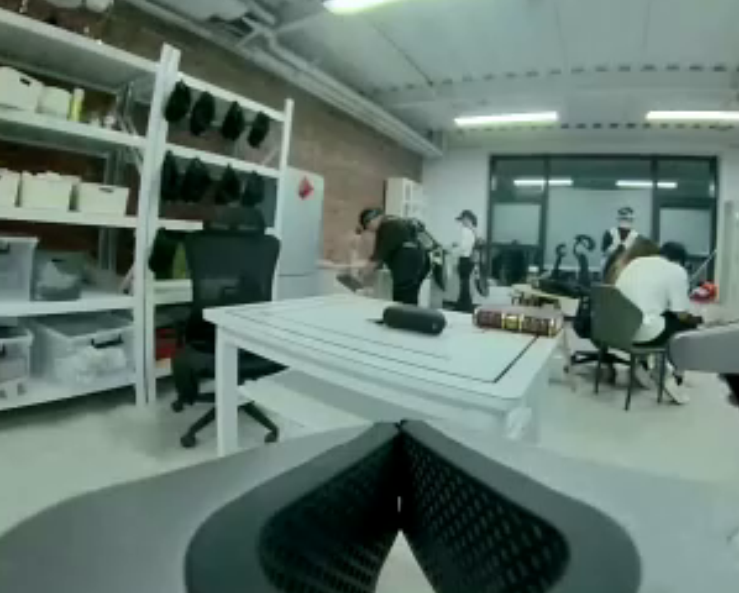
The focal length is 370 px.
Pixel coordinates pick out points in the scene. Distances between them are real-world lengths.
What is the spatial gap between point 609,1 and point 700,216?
371.5cm

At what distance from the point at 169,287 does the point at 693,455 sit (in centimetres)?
305.0

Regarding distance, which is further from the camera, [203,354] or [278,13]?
[278,13]

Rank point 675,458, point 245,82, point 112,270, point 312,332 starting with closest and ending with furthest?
1. point 312,332
2. point 675,458
3. point 112,270
4. point 245,82

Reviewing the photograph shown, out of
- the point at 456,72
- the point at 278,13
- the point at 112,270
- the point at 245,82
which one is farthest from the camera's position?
the point at 456,72

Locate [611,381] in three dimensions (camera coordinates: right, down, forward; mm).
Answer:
(1875, 729, 2618)

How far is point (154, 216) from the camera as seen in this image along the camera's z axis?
189.0 centimetres

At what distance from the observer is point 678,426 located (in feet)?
6.116

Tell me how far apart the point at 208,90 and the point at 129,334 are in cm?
148.7

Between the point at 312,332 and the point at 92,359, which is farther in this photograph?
the point at 92,359

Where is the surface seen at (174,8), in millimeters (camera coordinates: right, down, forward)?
(-1484, -2027, 2080)

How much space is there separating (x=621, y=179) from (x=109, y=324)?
19.462ft

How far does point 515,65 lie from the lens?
320.2 centimetres

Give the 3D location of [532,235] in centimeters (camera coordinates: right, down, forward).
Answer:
(245.7, -86.9, 525.8)

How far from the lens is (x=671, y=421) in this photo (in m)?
1.937

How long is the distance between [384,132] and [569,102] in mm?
2506

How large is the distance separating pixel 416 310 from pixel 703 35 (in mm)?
3541

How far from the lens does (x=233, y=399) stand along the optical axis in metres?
0.991

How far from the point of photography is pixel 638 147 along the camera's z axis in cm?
427.5

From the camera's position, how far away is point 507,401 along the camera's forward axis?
0.517 meters

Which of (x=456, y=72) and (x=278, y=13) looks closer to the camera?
(x=278, y=13)

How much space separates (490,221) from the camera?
217.51 inches

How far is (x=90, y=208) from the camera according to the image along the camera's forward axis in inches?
64.45
